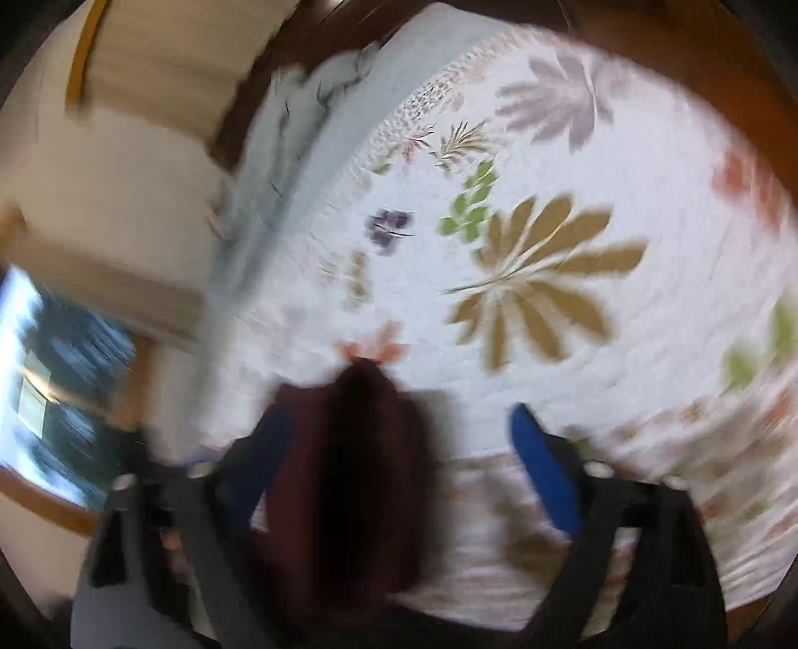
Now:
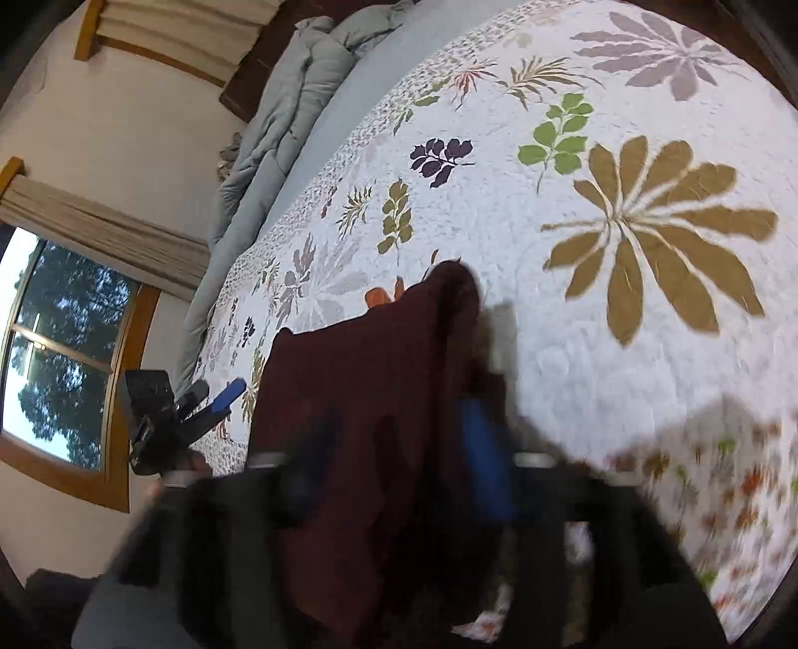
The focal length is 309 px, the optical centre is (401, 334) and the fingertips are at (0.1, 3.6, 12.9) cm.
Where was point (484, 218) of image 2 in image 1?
[413, 283]
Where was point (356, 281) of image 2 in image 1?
[331, 335]
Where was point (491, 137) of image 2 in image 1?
[423, 208]
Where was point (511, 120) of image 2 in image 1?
[438, 191]
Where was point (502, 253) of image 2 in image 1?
[421, 312]
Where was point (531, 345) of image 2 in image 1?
[434, 381]
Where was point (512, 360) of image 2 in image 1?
[423, 392]
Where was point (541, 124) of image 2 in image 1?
[457, 196]
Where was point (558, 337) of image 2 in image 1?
[452, 373]
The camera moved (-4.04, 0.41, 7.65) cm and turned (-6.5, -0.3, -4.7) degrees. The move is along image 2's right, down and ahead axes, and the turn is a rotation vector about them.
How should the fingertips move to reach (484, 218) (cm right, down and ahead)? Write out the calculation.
In image 1: (413, 283)
Lens distortion: too large to triangulate
Depth ≈ 19.7 cm
Right of the camera ≈ 5.7 cm
Down from the camera ≈ -8.0 cm
Offset = (right, down, depth) − fingertips = (5.7, -8.0, 19.7) − (0.1, 3.6, 12.9) = (5.6, -11.6, 6.8) cm
Between the fingers? no
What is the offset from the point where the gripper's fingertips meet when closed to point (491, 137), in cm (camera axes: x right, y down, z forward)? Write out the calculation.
In image 1: (423, 208)
Lens distortion: too large to triangulate
Depth ≈ 21.0 cm
Right of the camera ≈ 7.5 cm
Down from the camera ≈ -16.4 cm
Offset = (right, down, depth) − fingertips = (7.5, -16.4, 21.0) − (0.1, 3.6, 12.9) = (7.4, -20.0, 8.1) cm
Between the fingers? no
